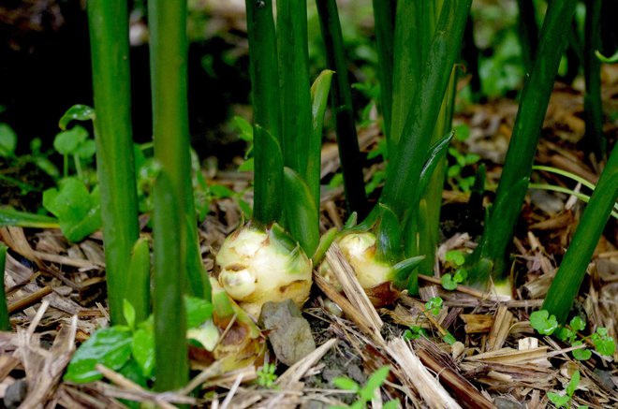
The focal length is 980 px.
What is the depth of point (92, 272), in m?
0.45
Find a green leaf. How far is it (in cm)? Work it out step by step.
Pixel: (301, 211)
Edge pixels: (288, 167), (311, 255)
Size in the image = √((311 − 288)² + (255 − 167)²) = 91 px
Real size ≈ 3.6 cm
Distance = focal length × real size ÷ size in the image = 980 × 3.6 ÷ 91 = 38.8 cm
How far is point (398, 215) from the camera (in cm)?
39.1
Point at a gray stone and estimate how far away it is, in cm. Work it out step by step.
Pixel: (286, 331)
Edge pixels: (272, 302), (301, 358)
Size in the image = √((301 − 272)² + (358 − 302)²) = 63 px
Real size ≈ 2.4 cm
Distance = focal length × real size ÷ size in the image = 980 × 2.4 ÷ 63 = 37.3 cm
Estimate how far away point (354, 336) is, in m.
0.38
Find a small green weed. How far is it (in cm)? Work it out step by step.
Pixel: (573, 334)
Edge pixels: (530, 317), (614, 350)
Size in the image = √((614 − 530)² + (350 − 317)²) = 90 px
Real size ≈ 3.8 cm
Distance = focal length × real size ÷ size in the image = 980 × 3.8 ÷ 90 = 41.4 cm
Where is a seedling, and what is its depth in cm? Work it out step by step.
Pixel: (128, 346)
Edge pixels: (65, 376), (211, 305)
Size in the image = √((211 − 65)² + (376 − 305)²) = 162 px
Real size ≈ 5.5 cm
Distance = focal length × real size ÷ size in the image = 980 × 5.5 ÷ 162 = 33.3 cm
